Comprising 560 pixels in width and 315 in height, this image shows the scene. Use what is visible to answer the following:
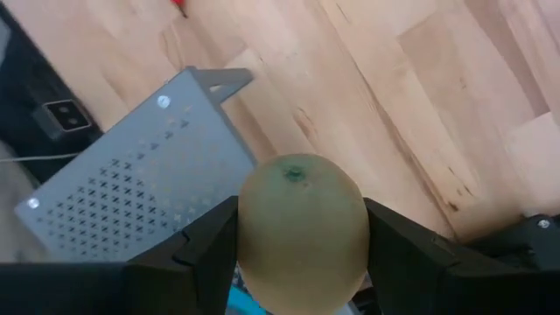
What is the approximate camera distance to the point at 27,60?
390 mm

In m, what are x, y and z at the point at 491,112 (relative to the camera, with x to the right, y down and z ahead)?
(0.230, -0.051, 0.303)

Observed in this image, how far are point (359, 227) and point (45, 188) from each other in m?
0.281

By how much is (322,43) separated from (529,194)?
29.2 cm

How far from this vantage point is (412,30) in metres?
0.294

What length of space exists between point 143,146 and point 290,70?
0.189 meters

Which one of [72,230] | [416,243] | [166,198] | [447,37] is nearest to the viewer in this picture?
[416,243]

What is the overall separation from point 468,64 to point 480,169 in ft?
0.390

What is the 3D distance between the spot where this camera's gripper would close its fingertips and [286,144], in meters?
0.251

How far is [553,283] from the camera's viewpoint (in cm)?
3.8

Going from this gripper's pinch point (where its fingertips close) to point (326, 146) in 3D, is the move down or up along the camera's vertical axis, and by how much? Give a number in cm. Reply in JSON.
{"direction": "up", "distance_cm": 3.4}

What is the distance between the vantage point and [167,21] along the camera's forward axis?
1.116 feet

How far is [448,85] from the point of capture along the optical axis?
30.3 cm

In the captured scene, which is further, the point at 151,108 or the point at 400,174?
the point at 400,174

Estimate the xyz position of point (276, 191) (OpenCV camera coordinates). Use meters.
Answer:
(0.000, 0.010, 0.087)

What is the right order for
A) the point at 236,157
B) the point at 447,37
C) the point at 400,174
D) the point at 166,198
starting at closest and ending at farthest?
the point at 236,157 → the point at 166,198 → the point at 447,37 → the point at 400,174

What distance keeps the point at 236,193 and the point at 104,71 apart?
297 millimetres

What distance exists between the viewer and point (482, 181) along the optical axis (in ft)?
1.067

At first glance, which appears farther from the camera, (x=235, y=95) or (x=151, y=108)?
(x=235, y=95)

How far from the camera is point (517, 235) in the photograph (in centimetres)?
31.2

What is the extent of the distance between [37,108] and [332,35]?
37.1cm

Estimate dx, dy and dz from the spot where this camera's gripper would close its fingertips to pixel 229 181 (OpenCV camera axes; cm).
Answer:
(-4.6, -0.2, 9.9)

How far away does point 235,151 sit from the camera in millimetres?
201

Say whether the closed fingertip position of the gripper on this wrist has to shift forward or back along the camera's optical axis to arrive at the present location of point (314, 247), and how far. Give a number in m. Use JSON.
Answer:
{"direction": "back", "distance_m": 0.027}

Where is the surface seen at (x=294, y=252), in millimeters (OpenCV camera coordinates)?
(5, 27, 83)

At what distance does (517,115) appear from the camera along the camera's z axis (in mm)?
299

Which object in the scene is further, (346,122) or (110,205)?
(346,122)
